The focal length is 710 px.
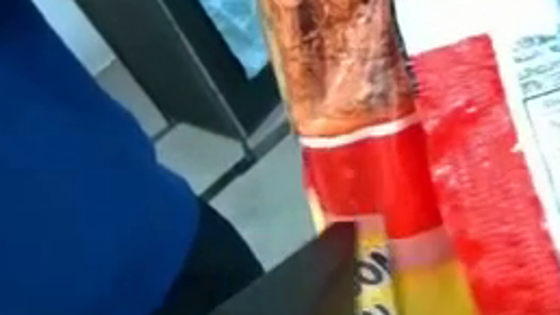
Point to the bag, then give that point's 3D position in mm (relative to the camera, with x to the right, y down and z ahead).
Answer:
[456,231], at (23, 10, 89)

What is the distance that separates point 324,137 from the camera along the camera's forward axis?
10.1 cm

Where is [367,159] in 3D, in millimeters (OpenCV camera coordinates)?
(12, 0, 97)

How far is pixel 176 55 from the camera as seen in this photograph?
2.343 meters

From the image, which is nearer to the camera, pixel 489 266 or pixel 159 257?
pixel 489 266

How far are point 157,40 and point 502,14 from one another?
7.631 feet

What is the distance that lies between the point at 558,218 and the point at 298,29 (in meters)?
0.044

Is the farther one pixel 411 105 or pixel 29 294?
pixel 29 294

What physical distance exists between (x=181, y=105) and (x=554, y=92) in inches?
100.48

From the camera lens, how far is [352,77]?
0.316ft

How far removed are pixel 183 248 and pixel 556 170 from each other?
2.456 feet

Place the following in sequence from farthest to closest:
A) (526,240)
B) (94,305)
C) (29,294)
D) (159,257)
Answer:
(159,257)
(94,305)
(29,294)
(526,240)

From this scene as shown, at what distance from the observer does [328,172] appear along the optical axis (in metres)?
0.102

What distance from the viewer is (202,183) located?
8.051ft

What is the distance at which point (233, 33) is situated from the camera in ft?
7.808

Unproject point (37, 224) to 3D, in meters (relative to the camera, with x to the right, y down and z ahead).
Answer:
(-0.204, 0.058, 0.663)

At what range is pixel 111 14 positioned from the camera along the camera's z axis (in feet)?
7.961

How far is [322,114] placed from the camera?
0.328ft
